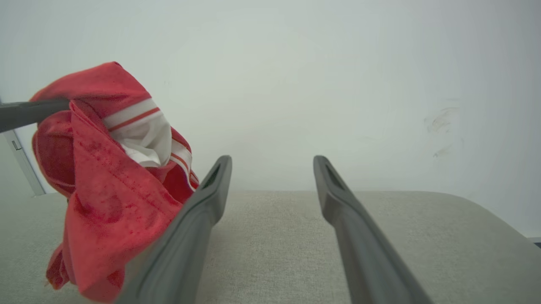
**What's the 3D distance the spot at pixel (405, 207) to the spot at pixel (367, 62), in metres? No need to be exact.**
0.35 m

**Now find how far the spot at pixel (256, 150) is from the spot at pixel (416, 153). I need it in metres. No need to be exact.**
0.45 m

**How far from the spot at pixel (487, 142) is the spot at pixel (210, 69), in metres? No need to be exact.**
0.78 m

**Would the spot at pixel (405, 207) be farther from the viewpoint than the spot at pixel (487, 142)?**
no

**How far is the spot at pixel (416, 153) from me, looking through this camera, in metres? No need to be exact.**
0.56 m

